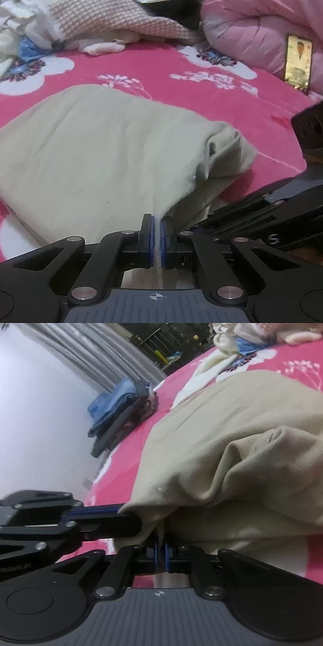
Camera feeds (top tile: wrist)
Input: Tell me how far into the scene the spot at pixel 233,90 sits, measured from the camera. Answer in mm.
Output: 454 millimetres, roughly.
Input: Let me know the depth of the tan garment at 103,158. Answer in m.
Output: 0.226 metres from the camera.
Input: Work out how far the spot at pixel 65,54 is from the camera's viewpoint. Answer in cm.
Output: Estimated at 51.3 centimetres.
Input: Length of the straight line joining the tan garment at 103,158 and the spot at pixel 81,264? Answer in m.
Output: Looks like 0.148 metres.
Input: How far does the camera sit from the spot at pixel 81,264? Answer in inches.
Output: It's 3.4 inches away.
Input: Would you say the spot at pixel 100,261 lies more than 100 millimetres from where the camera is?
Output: no
